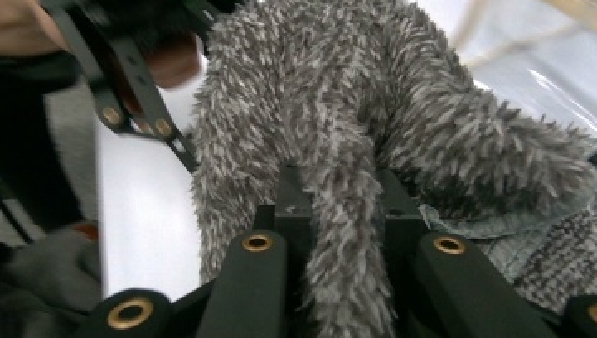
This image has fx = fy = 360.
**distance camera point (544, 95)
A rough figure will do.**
321 mm.

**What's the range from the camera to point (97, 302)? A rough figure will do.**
328 mm.

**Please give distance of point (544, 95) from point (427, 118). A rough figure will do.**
299 mm.

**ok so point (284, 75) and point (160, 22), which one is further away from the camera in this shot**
Point (160, 22).

